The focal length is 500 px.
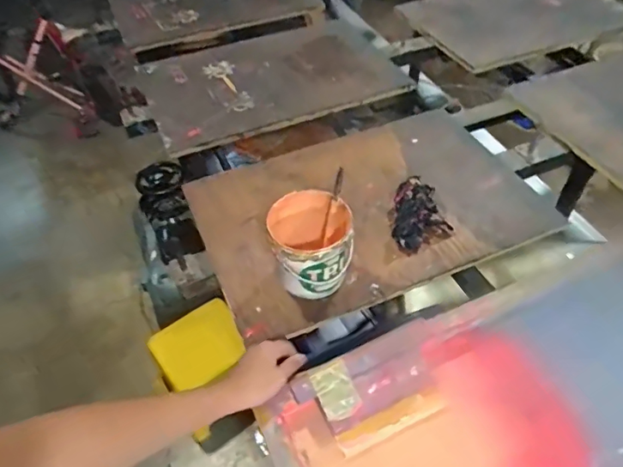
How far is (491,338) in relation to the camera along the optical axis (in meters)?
0.709

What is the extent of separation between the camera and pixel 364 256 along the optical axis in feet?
2.777

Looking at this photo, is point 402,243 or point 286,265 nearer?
point 286,265

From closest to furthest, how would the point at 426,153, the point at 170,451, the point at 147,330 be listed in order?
the point at 426,153, the point at 170,451, the point at 147,330

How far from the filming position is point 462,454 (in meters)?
0.622

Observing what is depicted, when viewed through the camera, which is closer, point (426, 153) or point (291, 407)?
point (291, 407)

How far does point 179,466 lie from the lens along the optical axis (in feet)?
5.007

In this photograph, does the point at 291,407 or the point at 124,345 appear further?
the point at 124,345

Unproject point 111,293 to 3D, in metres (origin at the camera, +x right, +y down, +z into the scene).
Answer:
(-0.779, 0.233, 1.945)

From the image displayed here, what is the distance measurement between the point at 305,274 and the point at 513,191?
1.433ft

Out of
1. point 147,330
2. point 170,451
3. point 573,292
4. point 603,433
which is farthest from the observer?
point 147,330

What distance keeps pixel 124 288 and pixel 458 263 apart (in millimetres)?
1488

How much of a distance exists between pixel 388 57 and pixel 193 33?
0.613 meters

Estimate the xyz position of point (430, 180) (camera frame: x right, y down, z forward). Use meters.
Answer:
(0.256, -0.113, 1.071)

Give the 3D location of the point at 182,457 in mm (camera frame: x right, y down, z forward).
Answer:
(-397, 687, 1531)

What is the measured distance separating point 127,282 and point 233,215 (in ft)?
4.010

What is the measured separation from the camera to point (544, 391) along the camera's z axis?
66.6 centimetres

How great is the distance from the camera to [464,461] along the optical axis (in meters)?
0.617

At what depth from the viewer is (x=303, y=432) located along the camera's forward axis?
2.107 ft

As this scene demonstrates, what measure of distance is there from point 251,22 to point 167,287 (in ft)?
2.945

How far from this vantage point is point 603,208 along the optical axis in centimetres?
243.6

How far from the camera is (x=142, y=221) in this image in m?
1.977

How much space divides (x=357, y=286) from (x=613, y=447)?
39.9 centimetres
